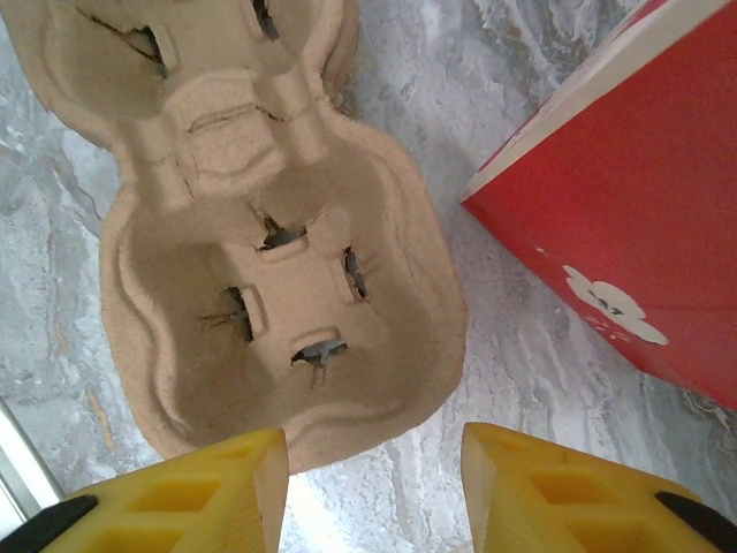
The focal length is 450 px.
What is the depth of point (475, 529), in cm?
8.5
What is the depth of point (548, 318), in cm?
19.5
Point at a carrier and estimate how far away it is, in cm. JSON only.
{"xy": [276, 288], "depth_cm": 18.0}
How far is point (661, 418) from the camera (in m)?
0.194
